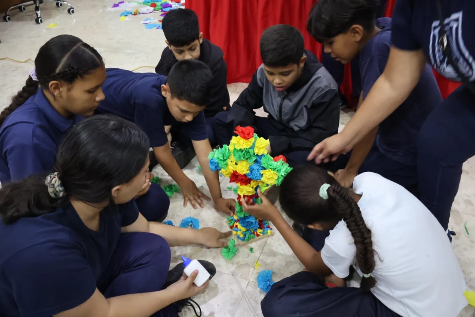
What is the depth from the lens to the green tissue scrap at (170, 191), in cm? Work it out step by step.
Edge pixels: (165, 193), (177, 185)
True size across the line of sight: about 6.7 cm
Apparent size = sqrt((177 - 165)^2 + (193 - 185)^2) = 14 px
Focal length: about 350 px
Distance from the camera = focal length * true size / apparent size = 350 * 6.7 / 14 = 167.5 cm
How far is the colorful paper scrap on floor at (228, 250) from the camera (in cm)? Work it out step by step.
Edge pixels: (235, 240), (222, 255)
True size across the line of sight: about 7.9 cm
Apparent size = sqrt((235 - 222)^2 + (255 - 240)^2) = 20 px
Distance from the camera = focal length * true size / apparent size = 350 * 7.9 / 20 = 138.2 cm
